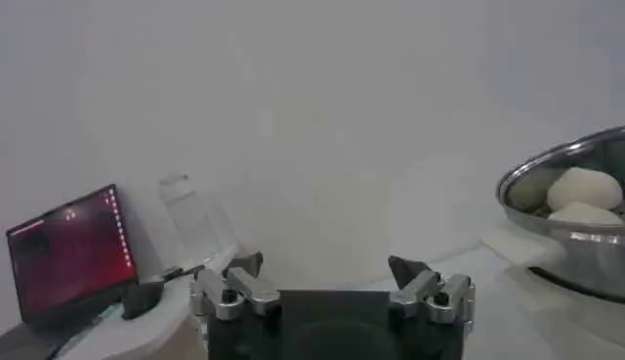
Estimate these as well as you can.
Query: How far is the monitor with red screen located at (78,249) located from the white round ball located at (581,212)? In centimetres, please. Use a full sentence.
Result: The monitor with red screen located at (78,249) and the white round ball located at (581,212) sit about 101.6 cm from each other.
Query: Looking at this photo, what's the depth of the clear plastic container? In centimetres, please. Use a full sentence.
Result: The photo places the clear plastic container at a depth of 72.4 cm.
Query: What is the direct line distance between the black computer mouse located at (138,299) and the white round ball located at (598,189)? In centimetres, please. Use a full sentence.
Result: A straight line from the black computer mouse located at (138,299) to the white round ball located at (598,189) would be 73.5 cm long.
